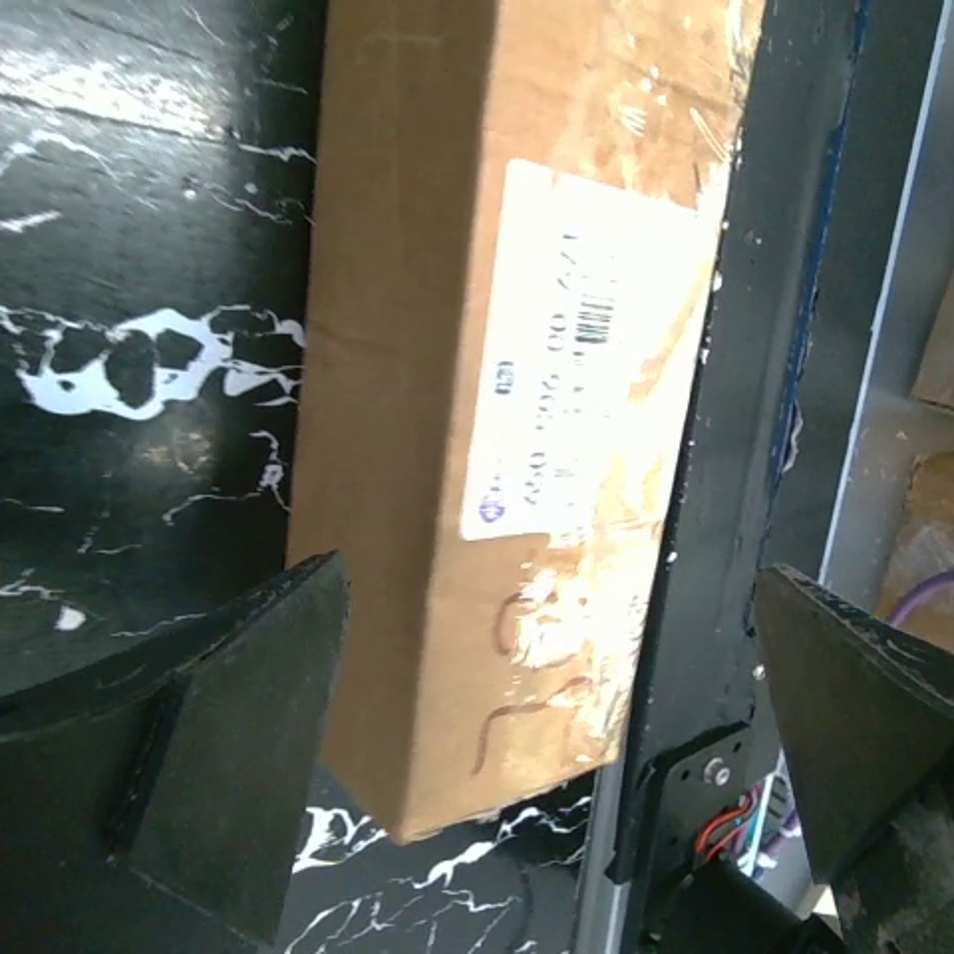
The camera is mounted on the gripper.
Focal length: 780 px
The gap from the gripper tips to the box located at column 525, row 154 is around 8.1 cm.
